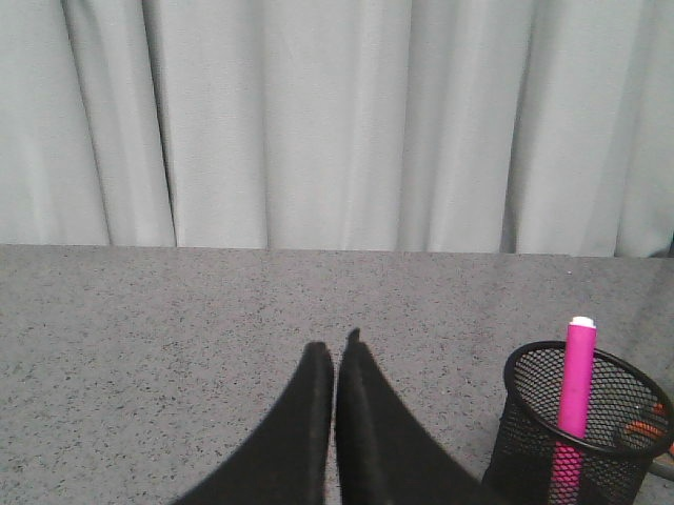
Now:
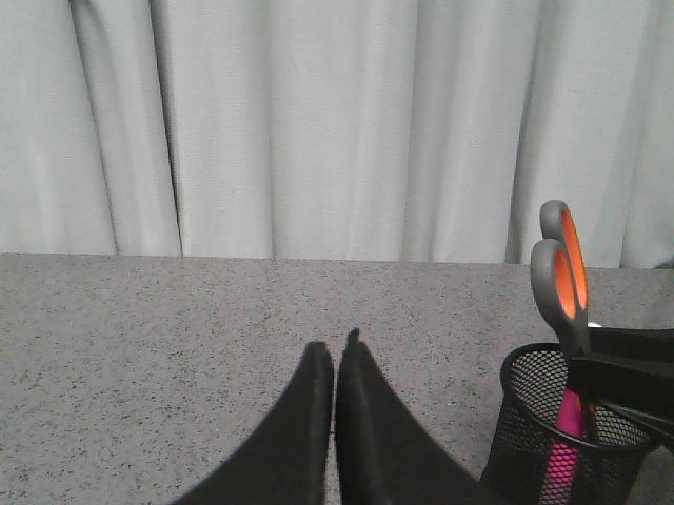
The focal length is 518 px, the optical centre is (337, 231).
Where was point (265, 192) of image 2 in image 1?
[260, 182]
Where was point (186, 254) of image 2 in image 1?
[180, 244]
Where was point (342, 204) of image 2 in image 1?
[337, 194]
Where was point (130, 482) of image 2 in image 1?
[124, 472]
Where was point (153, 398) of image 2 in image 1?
[147, 388]
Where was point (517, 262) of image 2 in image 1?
[512, 251]
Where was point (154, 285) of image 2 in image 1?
[148, 276]
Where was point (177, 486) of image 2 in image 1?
[172, 476]
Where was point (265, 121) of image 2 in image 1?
[259, 110]
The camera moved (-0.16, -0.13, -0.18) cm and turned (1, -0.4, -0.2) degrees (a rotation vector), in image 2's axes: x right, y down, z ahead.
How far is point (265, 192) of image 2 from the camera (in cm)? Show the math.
Match in image 1: (260, 182)
Lens distortion: small
Corrected for the turn = (260, 182) rotated by (-1, 0.4, 0.2) degrees = (264, 191)
Shift in x = 264 - 265 = -1 px, too small to triangulate
Depth ≈ 59.4 cm
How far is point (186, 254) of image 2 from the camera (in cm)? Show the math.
Match in image 1: (180, 244)
Lens distortion: small
Corrected for the turn = (180, 244) rotated by (-1, 0.4, 0.2) degrees = (184, 252)
Shift in x = 184 - 186 = -2 px, too small to triangulate
Depth ≈ 60.6 cm
